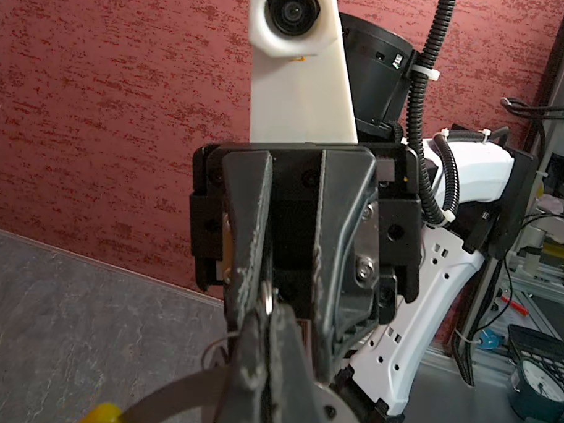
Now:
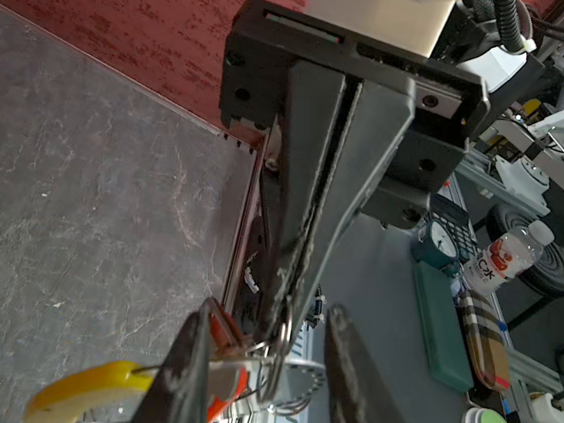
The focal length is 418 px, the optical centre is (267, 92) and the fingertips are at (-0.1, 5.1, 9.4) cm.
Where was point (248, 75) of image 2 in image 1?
[216, 206]
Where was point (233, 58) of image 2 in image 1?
[199, 191]
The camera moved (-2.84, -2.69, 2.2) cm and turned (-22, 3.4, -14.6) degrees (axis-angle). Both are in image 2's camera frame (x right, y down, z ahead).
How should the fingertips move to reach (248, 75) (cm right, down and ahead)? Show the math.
In image 1: (216, 206)
Lens distortion: small
With the camera's turn undone = (216, 206) rotated by (22, -3.4, 14.6) degrees = (186, 25)
Shift in x = 186 - 248 = -62 px
Pixels from centre = 186 - 267 = -81 px
Depth = (focal length * move right - pixels from centre * move ahead) / shift = (418 * (-2.84) - (-81) * 2.2) / (-62) = (-1187.12 - (-178.2)) / (-62) = -1008.92 / (-62) = 16.3 cm
Right of the camera = (x - centre x) * depth / focal length = (248 - 267) * 16.3 / 418 = -0.7 cm
Down from the camera = (y - centre y) * depth / focal length = (75 - 92) * 16.3 / 418 = -0.7 cm
From the fingertips = (right, down, depth) - fingertips = (-0.7, -0.7, 16.3) - (-0.1, 5.1, 9.4) = (-0.6, -5.8, 6.9) cm
Between the fingers? no
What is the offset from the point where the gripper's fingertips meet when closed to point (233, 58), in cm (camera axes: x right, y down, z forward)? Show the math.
In image 1: (199, 191)
Lens distortion: small
With the camera's turn undone = (199, 191) rotated by (22, -3.4, 14.6) degrees = (172, 6)
Shift in x = 172 - 233 = -61 px
Pixels from centre = 172 - 267 = -95 px
Depth = (focal length * move right - pixels from centre * move ahead) / shift = (418 * (-2.84) - (-95) * 2.2) / (-61) = (-1187.12 - (-209)) / (-61) = -978.12 / (-61) = 16.0 cm
Right of the camera = (x - centre x) * depth / focal length = (233 - 267) * 16.0 / 418 = -1.3 cm
Down from the camera = (y - centre y) * depth / focal length = (58 - 92) * 16.0 / 418 = -1.3 cm
From the fingertips = (right, down, depth) - fingertips = (-1.3, -1.3, 16.0) - (-0.1, 5.1, 9.4) = (-1.2, -6.4, 6.6) cm
Between the fingers? no
